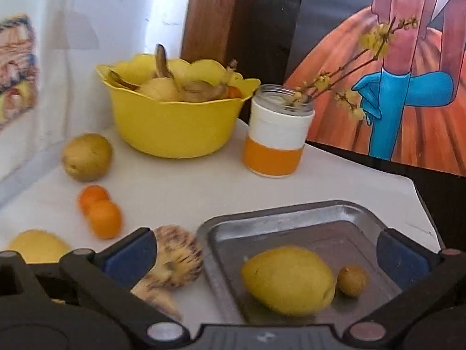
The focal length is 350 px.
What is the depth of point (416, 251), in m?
0.106
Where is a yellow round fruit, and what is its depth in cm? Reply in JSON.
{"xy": [86, 155], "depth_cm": 33.1}
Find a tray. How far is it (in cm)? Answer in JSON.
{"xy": [339, 231], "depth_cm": 36.1}
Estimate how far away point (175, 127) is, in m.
0.384
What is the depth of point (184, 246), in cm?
23.9
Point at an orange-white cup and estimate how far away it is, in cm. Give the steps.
Location: (280, 124)
Edges: (249, 124), (305, 141)
Size in pixels = sqrt((305 - 249)**2 + (141 - 124)**2) = 59 px
Actual size ~ 7.4 cm
Depth = focal length * actual size / size in pixels = 350 * 7.4 / 59 = 43.9 cm
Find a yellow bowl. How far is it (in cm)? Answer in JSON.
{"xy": [171, 130], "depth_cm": 38.7}
